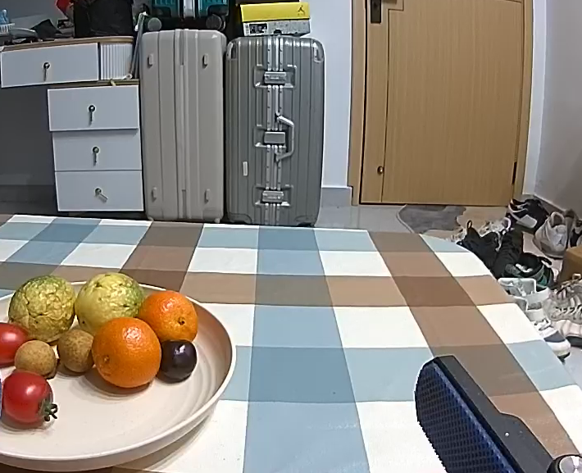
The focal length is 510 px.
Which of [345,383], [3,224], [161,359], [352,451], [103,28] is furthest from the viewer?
[103,28]

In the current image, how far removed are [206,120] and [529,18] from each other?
167.6 centimetres

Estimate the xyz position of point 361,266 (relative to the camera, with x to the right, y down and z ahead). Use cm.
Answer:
(7.0, 3.0, 49.4)

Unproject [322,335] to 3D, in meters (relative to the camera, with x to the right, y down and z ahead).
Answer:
(0.024, 0.072, 0.366)

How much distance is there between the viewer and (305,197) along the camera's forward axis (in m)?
1.808

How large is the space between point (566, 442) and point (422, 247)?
12.74 inches

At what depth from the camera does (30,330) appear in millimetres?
296

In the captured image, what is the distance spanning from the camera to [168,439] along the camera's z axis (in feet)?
0.721

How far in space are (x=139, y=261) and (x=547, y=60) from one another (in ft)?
7.796

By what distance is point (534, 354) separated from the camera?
0.342m

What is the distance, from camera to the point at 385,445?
0.837ft

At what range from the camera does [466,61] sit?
7.143ft

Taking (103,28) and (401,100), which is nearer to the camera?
(103,28)

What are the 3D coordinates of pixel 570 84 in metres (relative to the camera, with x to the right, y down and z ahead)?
(1.307, -0.666, 1.980)

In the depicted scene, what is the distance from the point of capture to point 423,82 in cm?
219.6

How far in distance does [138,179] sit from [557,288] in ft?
4.758

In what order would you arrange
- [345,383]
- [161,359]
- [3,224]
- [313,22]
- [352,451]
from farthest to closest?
[313,22] → [3,224] → [345,383] → [161,359] → [352,451]

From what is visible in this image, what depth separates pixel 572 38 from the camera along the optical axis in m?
1.912

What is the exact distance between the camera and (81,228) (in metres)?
0.565

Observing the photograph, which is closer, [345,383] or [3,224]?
[345,383]

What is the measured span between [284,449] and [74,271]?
0.958ft

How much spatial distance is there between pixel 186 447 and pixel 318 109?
1577 millimetres

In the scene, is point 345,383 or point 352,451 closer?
point 352,451
